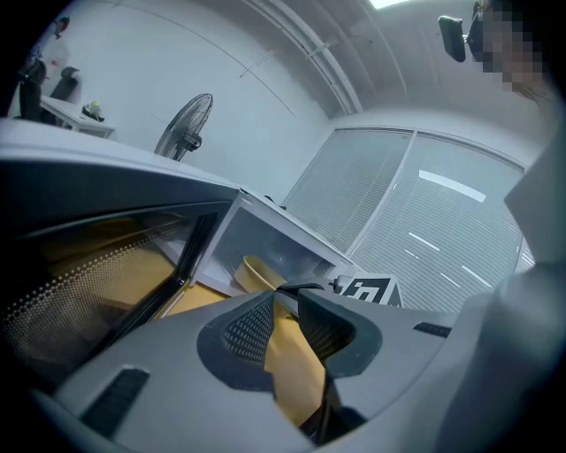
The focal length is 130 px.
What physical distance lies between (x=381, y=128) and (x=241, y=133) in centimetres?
156.9

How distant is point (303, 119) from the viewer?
1.569 meters

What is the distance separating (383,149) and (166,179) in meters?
1.581

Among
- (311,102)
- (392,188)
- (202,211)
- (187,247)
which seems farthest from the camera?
(311,102)

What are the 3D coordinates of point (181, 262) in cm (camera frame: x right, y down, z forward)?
(-16.9, 6.2, 18.6)

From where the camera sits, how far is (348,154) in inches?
51.93

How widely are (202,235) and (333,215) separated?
1.144 meters

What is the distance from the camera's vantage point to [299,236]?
10.99 inches

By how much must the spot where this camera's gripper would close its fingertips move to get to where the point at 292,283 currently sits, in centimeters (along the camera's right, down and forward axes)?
(0.8, 5.9, 13.4)

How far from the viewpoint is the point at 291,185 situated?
1790 millimetres

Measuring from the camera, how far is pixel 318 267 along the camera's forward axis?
0.369 metres

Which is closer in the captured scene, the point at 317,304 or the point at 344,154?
the point at 317,304

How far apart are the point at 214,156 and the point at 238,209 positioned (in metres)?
1.416

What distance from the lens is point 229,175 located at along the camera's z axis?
141.9 centimetres

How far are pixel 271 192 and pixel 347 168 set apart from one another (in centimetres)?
95.2

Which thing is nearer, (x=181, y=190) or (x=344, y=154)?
(x=181, y=190)

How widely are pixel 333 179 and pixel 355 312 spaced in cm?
146.3

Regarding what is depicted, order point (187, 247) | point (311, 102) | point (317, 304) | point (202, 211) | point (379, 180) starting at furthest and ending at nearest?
point (311, 102) → point (379, 180) → point (187, 247) → point (202, 211) → point (317, 304)

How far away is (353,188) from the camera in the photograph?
1.129 meters

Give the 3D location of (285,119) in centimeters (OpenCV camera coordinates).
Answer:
(1.9, -136.4, 147.0)

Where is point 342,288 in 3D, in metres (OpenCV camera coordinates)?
(0.077, 0.083, 0.156)

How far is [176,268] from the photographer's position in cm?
18.0

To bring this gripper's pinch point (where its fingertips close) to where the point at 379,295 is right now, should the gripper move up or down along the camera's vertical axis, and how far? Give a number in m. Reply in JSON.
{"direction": "down", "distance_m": 0.019}

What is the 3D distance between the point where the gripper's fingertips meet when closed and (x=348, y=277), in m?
0.108

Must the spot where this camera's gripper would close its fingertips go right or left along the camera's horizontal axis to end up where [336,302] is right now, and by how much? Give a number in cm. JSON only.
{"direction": "right", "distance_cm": 2.4}

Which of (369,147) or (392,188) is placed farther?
(369,147)

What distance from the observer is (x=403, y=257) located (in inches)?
26.17
